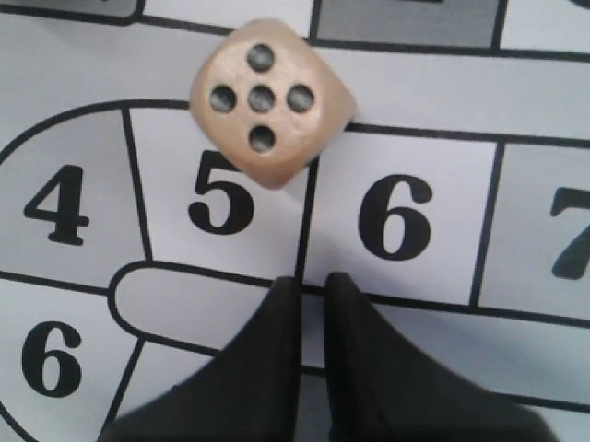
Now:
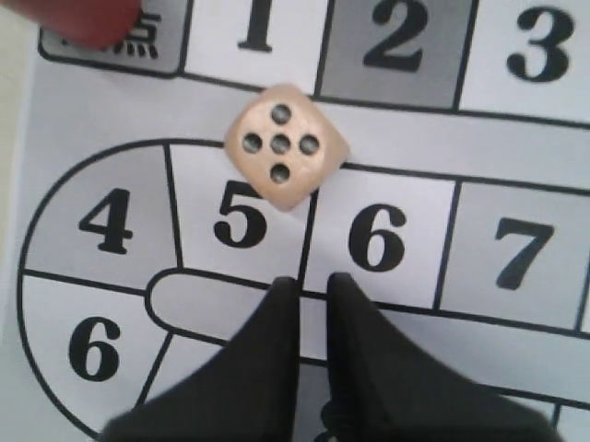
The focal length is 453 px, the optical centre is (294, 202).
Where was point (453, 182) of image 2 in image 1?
[493, 144]
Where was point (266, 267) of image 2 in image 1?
[257, 257]
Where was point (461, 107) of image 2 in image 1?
[502, 46]
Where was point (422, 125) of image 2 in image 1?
[452, 70]
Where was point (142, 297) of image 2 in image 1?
[105, 297]
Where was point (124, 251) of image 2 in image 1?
[80, 242]
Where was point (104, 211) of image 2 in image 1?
[53, 193]
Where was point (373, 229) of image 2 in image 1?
[390, 207]
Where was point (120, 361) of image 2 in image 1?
[82, 373]
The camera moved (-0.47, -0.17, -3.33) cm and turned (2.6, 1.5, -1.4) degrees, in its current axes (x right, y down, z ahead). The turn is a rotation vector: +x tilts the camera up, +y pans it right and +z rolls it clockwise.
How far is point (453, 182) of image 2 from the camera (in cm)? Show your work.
Same point in image 1: (493, 144)
Lens distortion: small
Without the rotation = (493, 144) rotated by (-2.6, -1.5, 1.4) degrees = (479, 170)
Shift in x = 479 − 453 = 26 px
Pixels from centre = 479 − 294 = 185 px
Depth = (focal length × move right − pixels from centre × move ahead) ÷ shift = (453 × (-0.47) − 185 × (-3.33)) ÷ 26 = (-212.91 − (-616.05)) ÷ 26 = 403.14 ÷ 26 = 15.5 cm
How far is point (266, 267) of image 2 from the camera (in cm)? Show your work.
Same point in image 1: (257, 257)
Lens distortion: small
Without the rotation = (257, 257) rotated by (-2.6, -1.5, 1.4) degrees = (243, 277)
Shift in x = 243 − 266 = -23 px
Pixels from centre = 243 − 294 = -51 px
Depth = (focal length × move right − pixels from centre × move ahead) ÷ shift = (453 × (-0.47) − (-51) × (-3.33)) ÷ (-23) = (-212.91 − 169.83) ÷ (-23) = -382.74 ÷ (-23) = 16.6 cm
